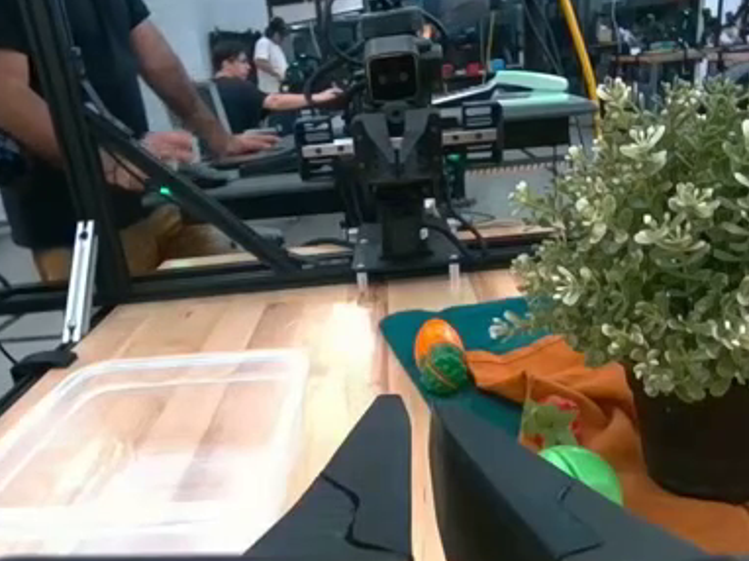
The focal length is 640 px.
Lateral offset, tool tip to the bushy potted plant? Right 0.150 m
From the tips of the fingers, how far forward along the approach axis is the bushy potted plant? Roughly 0.155 m
